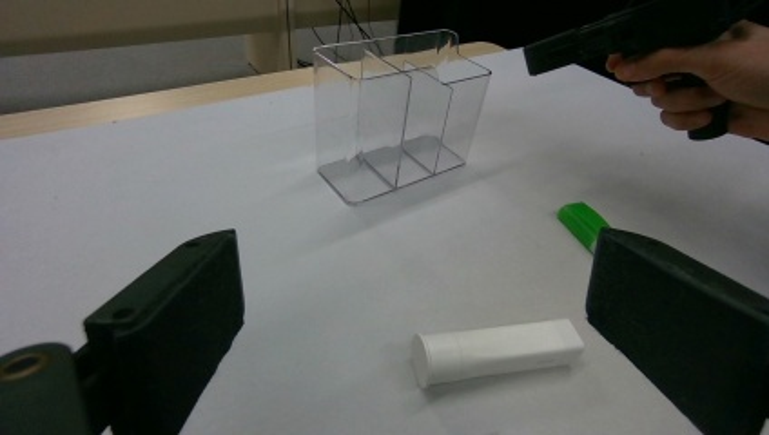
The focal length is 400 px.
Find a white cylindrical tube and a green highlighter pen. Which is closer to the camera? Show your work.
White cylindrical tube: pixel (497, 350), depth ≈ 20.0 cm
Green highlighter pen: pixel (581, 223), depth ≈ 29.5 cm
Depths: 20.0 < 29.5
Closer: white cylindrical tube
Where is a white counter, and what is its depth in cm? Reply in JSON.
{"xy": [182, 182], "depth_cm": 31.1}
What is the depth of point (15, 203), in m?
0.276
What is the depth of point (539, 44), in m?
0.311
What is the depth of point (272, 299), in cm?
23.6
